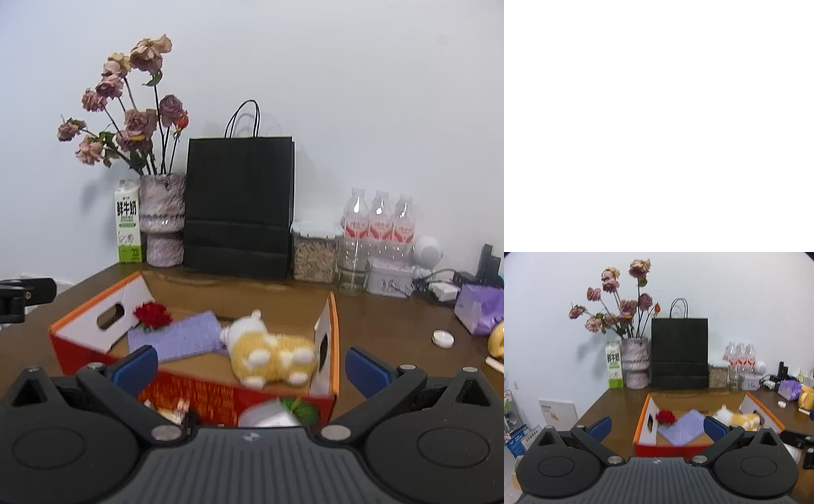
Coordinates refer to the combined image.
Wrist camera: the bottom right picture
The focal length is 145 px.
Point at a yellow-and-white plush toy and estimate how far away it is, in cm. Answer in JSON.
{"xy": [736, 417], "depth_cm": 31.9}
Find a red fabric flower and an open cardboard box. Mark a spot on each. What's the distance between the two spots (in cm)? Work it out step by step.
Red fabric flower: pixel (665, 416), depth ≈ 40.4 cm
Open cardboard box: pixel (669, 449), depth ≈ 23.2 cm
Offset in the image plane ≈ 1.9 cm
Depth offset = 40.4 − 23.2 = 17.2 cm
Straight-line distance = √(offset in the image plane² + depth offset²) = √(1.9² + 17.2²) = 17.3 cm
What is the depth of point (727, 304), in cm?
63.6
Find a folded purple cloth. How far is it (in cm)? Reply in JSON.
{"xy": [682, 427], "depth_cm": 38.5}
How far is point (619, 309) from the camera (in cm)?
50.3
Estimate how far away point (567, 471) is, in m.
0.043
